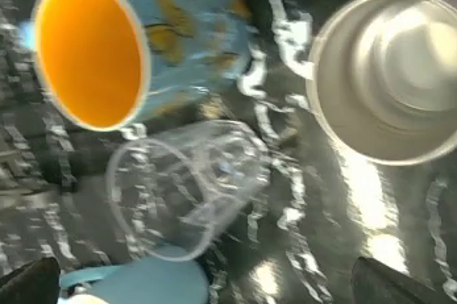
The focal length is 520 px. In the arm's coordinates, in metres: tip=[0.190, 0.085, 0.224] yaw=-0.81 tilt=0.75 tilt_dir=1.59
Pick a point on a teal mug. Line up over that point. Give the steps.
Teal mug: at (125, 46)
Going straight down, the gripper lands at: (362, 154)
Error right in the image ≈ -0.163 m
Error up in the image ≈ 0.042 m
Image right, in the arm's axes = (cos(yaw), sin(yaw)) = (cos(-0.81), sin(-0.81)) = (0.689, -0.724)
Image up, in the arm's axes = (-sin(yaw), cos(yaw)) = (0.724, 0.689)
Move = error right × image right + error up × image up = -0.163 × (0.689, -0.724) + 0.042 × (0.724, 0.689) = (-0.082, 0.147) m
New position = tip + move = (0.190, 0.085) + (-0.082, 0.147) = (0.108, 0.232) m
Length of the move = √((-0.082)² + 0.147²) = 0.168 m
Already lined up (within 0.02 m)? 0.168 ≥ 0.02, so no
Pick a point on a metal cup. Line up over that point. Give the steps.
Metal cup: at (402, 74)
Going straight down, the gripper lands at: (362, 154)
Error right in the image ≈ -0.004 m
Error up in the image ≈ 0.029 m
Image right, in the arm's axes = (cos(yaw), sin(yaw)) = (cos(-0.81), sin(-0.81)) = (0.689, -0.724)
Image up, in the arm's axes = (-sin(yaw), cos(yaw)) = (0.724, 0.689)
Move = error right × image right + error up × image up = -0.004 × (0.689, -0.724) + 0.029 × (0.724, 0.689) = (0.018, 0.023) m
New position = tip + move = (0.190, 0.085) + (0.018, 0.023) = (0.208, 0.108) m
Length of the move = √(0.018² + 0.023²) = 0.029 m
Already lined up (within 0.02 m)? 0.029 ≥ 0.02, so no
